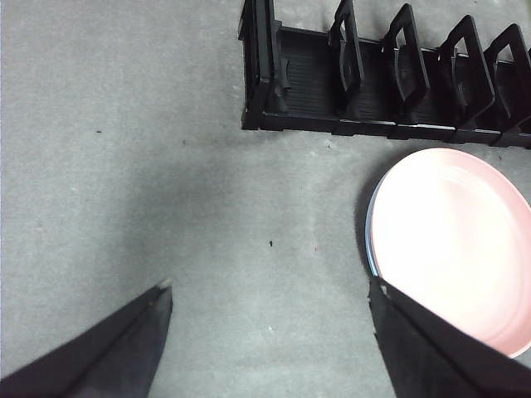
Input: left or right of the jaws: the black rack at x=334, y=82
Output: right
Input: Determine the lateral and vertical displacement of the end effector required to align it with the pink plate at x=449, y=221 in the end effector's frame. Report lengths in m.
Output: right 0.184, down 0.089
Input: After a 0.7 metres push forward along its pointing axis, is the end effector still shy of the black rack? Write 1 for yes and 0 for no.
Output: 0
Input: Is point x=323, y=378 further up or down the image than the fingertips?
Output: down
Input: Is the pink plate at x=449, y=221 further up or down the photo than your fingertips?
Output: up
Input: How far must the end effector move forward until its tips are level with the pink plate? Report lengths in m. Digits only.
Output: 0.257
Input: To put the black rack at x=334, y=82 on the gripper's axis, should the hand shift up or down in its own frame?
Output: up
